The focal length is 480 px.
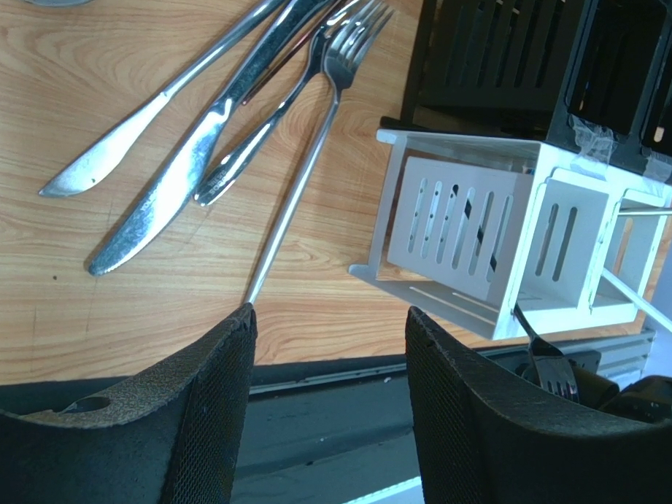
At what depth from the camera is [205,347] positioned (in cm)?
10.5

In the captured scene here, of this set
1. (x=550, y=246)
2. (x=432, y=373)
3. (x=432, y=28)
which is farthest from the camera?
(x=432, y=28)

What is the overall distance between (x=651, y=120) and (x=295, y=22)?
0.854 ft

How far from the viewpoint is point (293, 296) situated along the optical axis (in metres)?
0.335

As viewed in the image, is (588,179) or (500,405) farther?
(588,179)

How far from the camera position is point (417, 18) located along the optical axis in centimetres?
33.4

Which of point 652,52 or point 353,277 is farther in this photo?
point 353,277

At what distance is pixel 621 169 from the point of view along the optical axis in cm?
29.3

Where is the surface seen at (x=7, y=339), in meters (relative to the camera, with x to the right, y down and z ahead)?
(-0.167, 0.044, 0.236)

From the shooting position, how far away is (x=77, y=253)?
0.803ft

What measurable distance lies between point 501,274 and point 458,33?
162mm

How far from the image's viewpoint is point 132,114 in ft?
0.793

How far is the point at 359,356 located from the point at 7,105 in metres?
0.290

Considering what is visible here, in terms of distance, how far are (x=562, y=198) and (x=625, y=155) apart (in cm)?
4.4

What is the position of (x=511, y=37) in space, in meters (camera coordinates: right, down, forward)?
(0.102, -0.125, 0.276)

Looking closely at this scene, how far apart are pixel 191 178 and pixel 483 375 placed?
8.54 inches

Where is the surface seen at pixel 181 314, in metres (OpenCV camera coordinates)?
(-0.095, 0.039, 0.288)

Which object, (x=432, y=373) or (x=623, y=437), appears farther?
(x=432, y=373)

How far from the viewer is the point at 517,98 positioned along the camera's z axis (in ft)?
0.868

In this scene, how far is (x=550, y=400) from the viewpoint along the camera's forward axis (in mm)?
80

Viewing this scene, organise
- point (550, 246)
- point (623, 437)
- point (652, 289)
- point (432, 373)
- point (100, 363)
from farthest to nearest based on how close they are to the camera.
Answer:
1. point (652, 289)
2. point (550, 246)
3. point (100, 363)
4. point (432, 373)
5. point (623, 437)

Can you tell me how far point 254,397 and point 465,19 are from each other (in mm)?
294

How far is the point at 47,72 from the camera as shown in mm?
217
